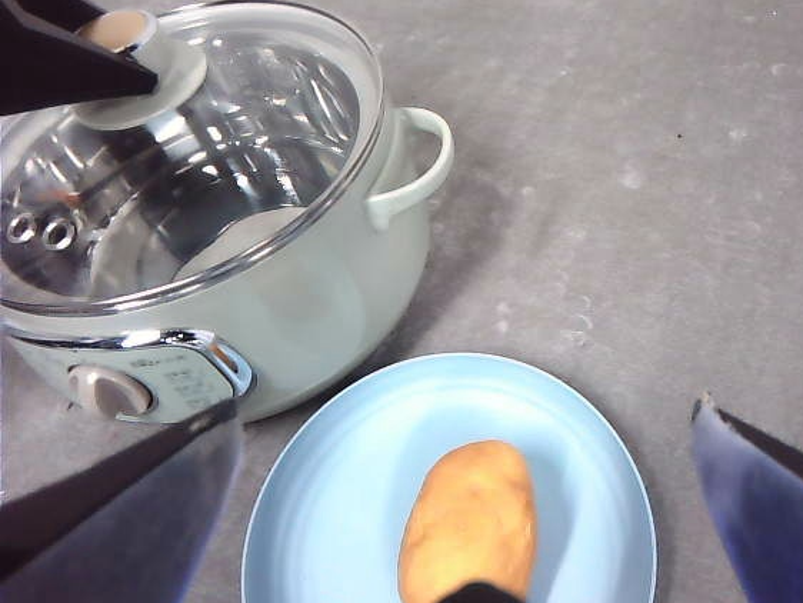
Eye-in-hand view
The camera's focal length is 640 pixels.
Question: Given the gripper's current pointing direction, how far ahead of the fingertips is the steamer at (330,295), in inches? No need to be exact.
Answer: 7in.

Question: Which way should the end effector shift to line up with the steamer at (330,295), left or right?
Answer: Left.

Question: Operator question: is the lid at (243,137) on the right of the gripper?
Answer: Nope.

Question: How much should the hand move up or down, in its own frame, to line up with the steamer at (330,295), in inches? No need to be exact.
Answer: Down by 2in.

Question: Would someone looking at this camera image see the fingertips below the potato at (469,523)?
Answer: Nope.

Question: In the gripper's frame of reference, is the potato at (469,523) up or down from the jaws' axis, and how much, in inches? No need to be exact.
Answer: Down by 5in.

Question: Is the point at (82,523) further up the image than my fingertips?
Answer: Nope.

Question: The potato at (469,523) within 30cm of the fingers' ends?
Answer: Yep.

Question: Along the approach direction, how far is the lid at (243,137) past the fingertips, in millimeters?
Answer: 331mm.

